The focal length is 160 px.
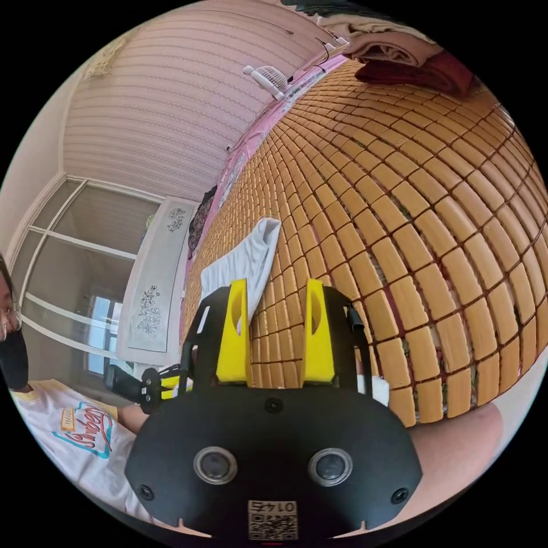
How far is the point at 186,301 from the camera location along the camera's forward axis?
3.653 feet

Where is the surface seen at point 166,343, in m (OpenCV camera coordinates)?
(-0.854, 0.531, 1.072)

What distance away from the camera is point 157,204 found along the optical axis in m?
1.679

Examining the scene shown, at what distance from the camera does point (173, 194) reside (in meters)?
1.684

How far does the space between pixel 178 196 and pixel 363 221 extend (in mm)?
2290

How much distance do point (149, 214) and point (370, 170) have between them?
2.313 m

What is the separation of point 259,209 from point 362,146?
276 millimetres

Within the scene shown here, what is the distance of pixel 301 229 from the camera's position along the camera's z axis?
23.3cm

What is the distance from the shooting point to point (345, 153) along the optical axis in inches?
7.23

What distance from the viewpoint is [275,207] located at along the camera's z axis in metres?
0.313

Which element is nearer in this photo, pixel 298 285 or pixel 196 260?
pixel 298 285

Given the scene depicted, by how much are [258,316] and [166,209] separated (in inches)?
80.42

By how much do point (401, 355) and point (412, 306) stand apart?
0.041m

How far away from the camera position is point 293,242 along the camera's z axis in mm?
242

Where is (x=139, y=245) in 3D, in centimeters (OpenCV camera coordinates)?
(-147.8, -36.0, 140.1)

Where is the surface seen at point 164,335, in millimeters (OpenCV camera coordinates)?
(-886, 471, 1088)

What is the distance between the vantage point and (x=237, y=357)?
0.066m

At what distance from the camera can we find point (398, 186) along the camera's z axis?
0.120 metres

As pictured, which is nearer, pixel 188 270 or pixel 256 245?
pixel 256 245

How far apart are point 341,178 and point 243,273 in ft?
0.872

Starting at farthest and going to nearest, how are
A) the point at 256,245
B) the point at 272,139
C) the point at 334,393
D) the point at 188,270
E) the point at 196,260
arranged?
the point at 188,270, the point at 196,260, the point at 272,139, the point at 256,245, the point at 334,393

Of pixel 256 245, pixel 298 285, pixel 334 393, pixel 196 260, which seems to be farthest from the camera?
pixel 196 260

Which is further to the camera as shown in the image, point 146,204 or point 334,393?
point 146,204
